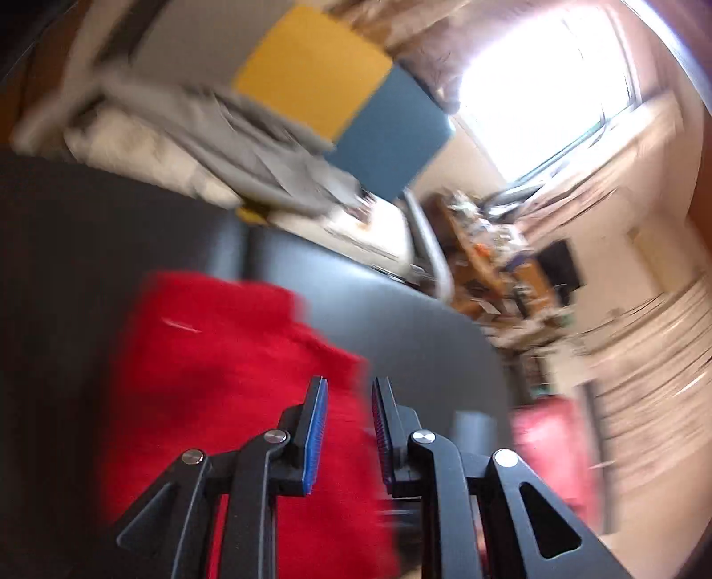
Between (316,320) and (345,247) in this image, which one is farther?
(345,247)

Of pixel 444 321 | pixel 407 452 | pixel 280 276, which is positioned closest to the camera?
pixel 407 452

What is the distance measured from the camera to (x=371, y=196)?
0.888 metres

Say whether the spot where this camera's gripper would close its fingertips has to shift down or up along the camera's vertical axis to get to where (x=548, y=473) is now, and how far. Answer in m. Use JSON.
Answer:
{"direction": "down", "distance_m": 0.709}

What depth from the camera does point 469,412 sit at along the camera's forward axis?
554mm

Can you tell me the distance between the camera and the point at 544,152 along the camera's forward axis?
120.2cm

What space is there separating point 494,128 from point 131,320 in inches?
63.27

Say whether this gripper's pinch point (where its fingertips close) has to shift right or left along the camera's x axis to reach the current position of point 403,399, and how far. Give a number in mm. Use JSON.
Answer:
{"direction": "right", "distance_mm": 88}

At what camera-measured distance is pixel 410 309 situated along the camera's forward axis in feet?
1.901

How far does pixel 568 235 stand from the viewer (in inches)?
70.34

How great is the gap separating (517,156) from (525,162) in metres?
0.097

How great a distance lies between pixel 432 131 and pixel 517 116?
0.699m

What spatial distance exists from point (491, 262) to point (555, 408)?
1385 mm

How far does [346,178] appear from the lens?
76.0 centimetres

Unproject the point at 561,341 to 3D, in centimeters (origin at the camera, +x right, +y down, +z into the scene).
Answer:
(224.7, 33.3, 226.9)

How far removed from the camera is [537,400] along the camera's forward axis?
6.962 ft

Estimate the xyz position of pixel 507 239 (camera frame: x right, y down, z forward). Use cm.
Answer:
(91.7, -41.2, 137.3)

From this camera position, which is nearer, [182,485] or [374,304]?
[182,485]

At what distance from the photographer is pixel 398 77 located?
2.130 ft

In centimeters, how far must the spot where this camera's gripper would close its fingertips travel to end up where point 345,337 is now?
28.0

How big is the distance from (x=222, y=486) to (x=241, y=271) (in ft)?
1.032

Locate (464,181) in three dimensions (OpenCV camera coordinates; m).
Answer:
(0.646, -0.726, 1.326)

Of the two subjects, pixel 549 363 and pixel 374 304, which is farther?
pixel 549 363

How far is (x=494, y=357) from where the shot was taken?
82.4 cm

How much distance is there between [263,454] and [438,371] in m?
0.523

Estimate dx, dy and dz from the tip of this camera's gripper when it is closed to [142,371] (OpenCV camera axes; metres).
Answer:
(-0.185, 0.019, 0.058)

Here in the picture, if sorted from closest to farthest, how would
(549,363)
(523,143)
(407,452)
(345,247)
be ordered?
1. (407,452)
2. (345,247)
3. (523,143)
4. (549,363)
